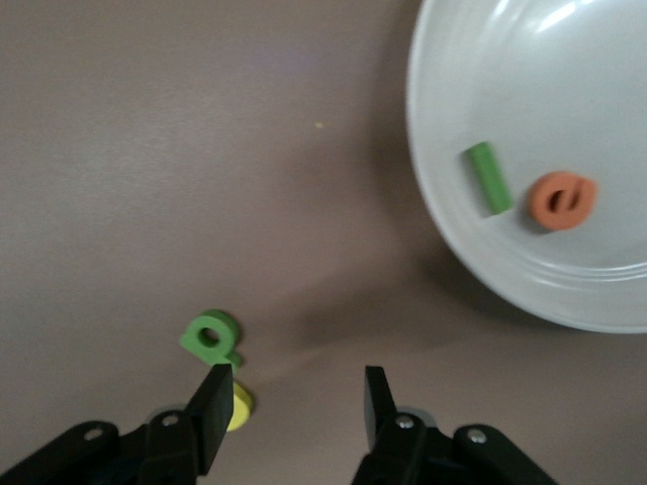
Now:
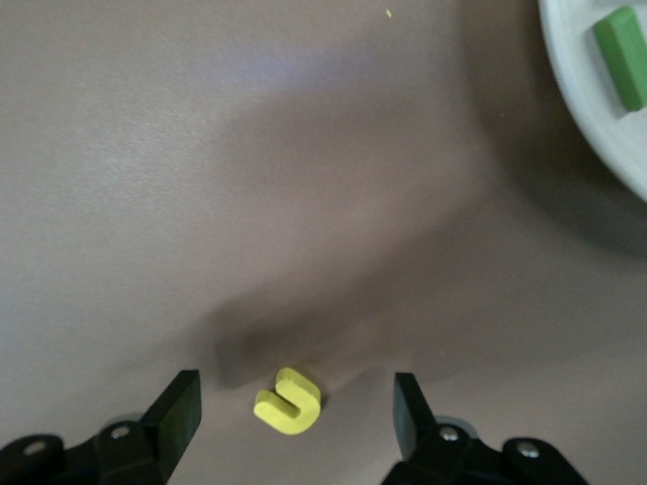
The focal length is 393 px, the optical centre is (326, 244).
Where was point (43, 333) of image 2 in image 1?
[43, 330]
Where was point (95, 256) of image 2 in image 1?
[88, 276]
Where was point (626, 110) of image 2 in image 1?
[490, 212]
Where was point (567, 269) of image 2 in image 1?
[451, 324]
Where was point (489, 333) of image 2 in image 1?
[388, 368]
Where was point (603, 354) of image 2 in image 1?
[479, 394]
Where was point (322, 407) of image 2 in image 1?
[252, 412]
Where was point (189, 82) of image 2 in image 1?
[170, 158]
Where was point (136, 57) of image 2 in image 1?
[133, 137]
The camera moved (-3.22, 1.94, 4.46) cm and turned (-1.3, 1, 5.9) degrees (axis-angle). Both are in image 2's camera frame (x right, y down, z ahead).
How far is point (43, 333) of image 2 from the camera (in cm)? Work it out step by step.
Match in image 1: (43, 330)
Lens distortion: small
Without the rotation = (43, 330) rotated by (1.3, -1, -5.9) degrees = (44, 351)
Parallax in y = 351 - 333 = 18 px
Pixels from centre = 351 - 244 = 107 px
Depth = (focal length * move down - pixels from centre * move ahead) / parallax = (393 * 1.94 - 107 * 4.46) / 18 = (762.42 - 477.22) / 18 = 285.2 / 18 = 15.8 cm
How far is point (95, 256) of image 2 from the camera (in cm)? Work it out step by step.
Match in image 1: (88, 276)
Lens distortion: small
Without the rotation = (88, 276) rotated by (1.3, -1, -5.9) degrees = (83, 292)
Parallax in y = 292 - 256 = 36 px
Pixels from centre = 292 - 244 = 48 px
Depth = (focal length * move down - pixels from centre * move ahead) / parallax = (393 * 1.94 - 48 * 4.46) / 36 = (762.42 - 214.08) / 36 = 548.34 / 36 = 15.2 cm
